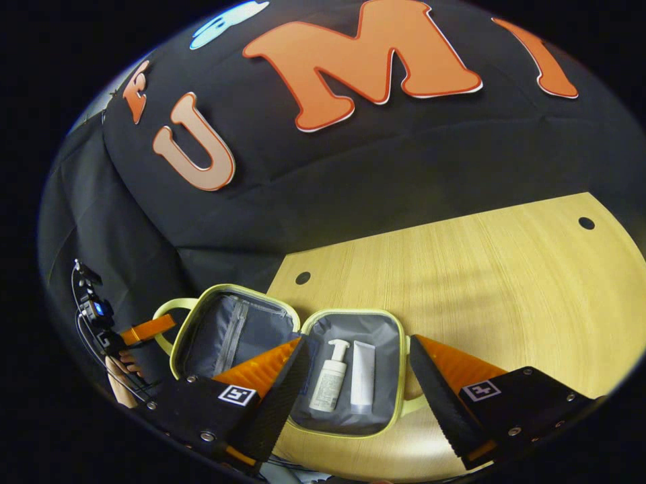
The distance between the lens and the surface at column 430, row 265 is 480 millimeters.
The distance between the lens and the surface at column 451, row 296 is 388 millimeters.
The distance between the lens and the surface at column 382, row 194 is 504 millimeters.
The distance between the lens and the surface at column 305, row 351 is 140 millimeters.
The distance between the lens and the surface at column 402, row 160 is 411 millimeters.
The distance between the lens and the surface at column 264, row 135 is 394 millimeters.
